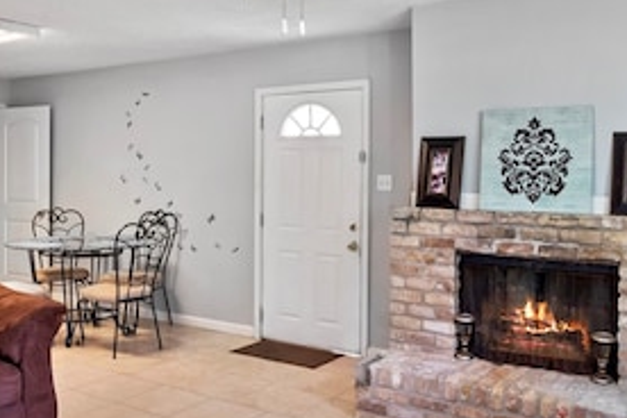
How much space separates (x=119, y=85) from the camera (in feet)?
21.1

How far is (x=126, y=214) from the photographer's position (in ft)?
21.2

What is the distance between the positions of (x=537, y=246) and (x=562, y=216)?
0.20m

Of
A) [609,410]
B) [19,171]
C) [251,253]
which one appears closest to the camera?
[609,410]

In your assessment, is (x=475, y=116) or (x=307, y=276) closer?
(x=475, y=116)

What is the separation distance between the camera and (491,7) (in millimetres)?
4008

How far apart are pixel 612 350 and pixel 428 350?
0.96 m

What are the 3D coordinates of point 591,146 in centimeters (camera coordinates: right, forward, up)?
(144, 376, 34)

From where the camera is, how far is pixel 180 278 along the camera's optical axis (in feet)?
20.2

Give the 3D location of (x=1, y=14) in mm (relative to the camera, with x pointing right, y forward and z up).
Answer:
(-2076, 4366, 1289)

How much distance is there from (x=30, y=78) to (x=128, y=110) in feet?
5.22

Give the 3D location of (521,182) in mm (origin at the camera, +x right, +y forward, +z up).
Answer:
(1130, 3945, 154)

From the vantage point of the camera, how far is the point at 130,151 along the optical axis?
6.39 m

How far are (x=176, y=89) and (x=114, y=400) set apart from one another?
2936mm

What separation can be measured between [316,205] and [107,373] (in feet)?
6.39

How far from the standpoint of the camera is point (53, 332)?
3272mm

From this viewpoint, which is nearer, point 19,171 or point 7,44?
point 7,44

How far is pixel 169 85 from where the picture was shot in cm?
609

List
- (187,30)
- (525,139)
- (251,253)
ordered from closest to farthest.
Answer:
(525,139) < (187,30) < (251,253)

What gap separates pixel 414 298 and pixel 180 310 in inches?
107

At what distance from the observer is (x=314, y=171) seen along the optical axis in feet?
17.6

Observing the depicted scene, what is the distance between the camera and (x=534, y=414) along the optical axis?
135 inches
